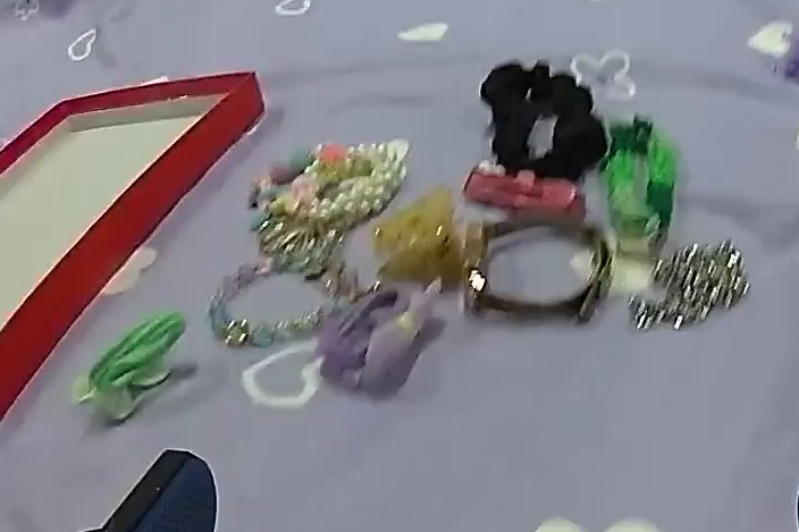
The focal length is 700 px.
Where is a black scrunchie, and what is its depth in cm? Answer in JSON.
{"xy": [516, 93], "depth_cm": 36.2}
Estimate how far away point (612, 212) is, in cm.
30.2
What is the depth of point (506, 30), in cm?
46.2
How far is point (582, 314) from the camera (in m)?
0.260
